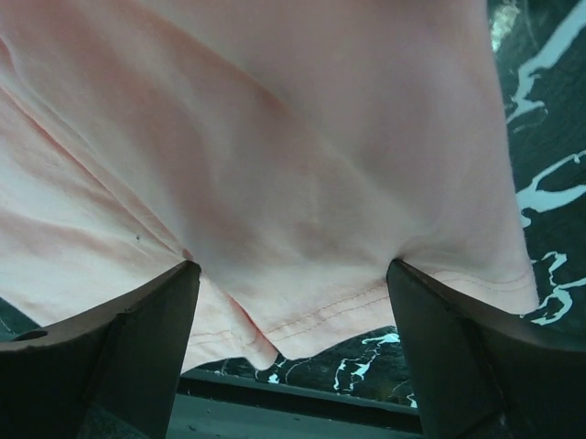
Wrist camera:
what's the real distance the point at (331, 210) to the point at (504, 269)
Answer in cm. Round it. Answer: 7 cm.
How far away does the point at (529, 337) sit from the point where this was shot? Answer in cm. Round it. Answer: 7 cm.
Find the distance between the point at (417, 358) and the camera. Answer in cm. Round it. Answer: 12 cm.
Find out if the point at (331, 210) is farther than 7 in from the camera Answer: No.
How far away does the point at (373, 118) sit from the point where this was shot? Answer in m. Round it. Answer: 0.10 m.
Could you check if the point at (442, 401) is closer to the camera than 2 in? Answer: No.
